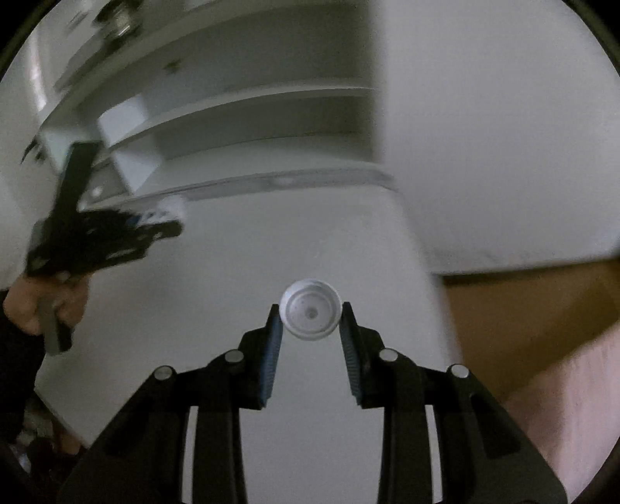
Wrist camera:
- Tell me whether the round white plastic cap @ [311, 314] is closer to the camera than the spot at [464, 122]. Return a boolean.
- True
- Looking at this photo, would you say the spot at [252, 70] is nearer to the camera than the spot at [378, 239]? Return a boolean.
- False
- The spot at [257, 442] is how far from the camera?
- 0.124 m.
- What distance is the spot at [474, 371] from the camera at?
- 0.604 m.
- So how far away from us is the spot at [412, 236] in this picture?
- 0.234 m.
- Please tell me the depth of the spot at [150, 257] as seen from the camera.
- 0.252 m.
